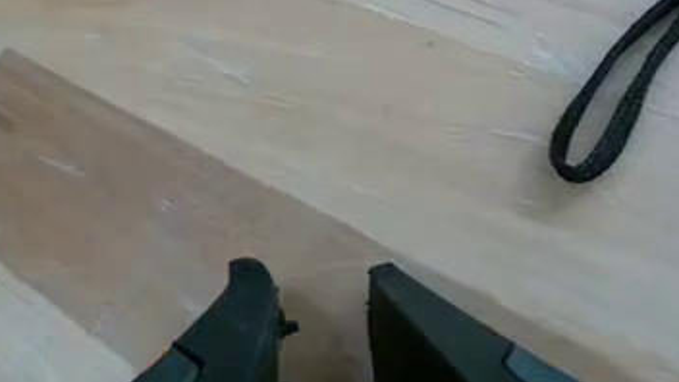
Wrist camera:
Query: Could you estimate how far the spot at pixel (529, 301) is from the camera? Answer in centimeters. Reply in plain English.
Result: The camera sees the spot at pixel (529, 301) at a depth of 11 cm.
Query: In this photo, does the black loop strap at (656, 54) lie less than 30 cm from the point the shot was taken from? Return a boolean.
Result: true
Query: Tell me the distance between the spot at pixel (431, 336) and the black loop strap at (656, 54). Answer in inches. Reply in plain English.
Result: The spot at pixel (431, 336) and the black loop strap at (656, 54) sit about 3 in from each other.
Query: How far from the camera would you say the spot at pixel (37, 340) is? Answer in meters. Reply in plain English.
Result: Looking through the camera, the spot at pixel (37, 340) is about 0.12 m away.
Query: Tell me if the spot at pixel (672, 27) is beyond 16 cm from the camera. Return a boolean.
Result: false
